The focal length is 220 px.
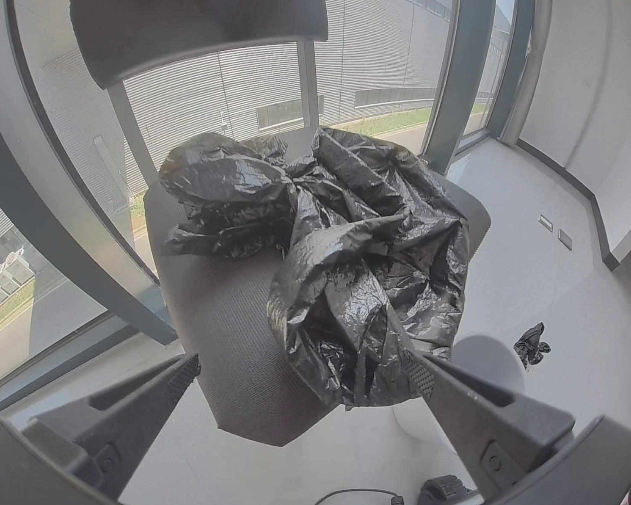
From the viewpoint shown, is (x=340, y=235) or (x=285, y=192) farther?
(x=285, y=192)

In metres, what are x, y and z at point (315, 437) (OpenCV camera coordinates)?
(0.008, 0.428, 0.417)

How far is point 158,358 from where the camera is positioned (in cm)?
49.0

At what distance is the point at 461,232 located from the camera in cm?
16.4

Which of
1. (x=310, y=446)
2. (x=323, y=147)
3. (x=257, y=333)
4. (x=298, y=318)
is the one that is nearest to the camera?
(x=298, y=318)

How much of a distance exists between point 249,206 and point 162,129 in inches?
10.74

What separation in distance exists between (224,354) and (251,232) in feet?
0.32

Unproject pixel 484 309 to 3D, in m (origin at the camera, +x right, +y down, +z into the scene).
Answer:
(0.578, 0.194, 0.634)

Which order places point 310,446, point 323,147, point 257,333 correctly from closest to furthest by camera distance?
point 257,333 → point 323,147 → point 310,446

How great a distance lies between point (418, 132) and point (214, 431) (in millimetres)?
1432

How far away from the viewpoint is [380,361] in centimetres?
11.4

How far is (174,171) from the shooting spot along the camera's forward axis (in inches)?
6.62

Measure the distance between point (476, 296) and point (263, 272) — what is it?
2.609 feet

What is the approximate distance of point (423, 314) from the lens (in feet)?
0.49

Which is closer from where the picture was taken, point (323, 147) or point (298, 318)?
point (298, 318)

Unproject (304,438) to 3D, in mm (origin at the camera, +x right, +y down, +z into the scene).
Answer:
(-15, 435, 417)

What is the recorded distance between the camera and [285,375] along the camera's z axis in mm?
127

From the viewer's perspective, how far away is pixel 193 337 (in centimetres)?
14.3

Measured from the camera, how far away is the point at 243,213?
0.555ft

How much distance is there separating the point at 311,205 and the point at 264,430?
0.15 meters

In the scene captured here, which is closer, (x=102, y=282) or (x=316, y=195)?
(x=316, y=195)

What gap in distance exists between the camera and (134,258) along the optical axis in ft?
1.49

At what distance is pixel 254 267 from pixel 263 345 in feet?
0.21
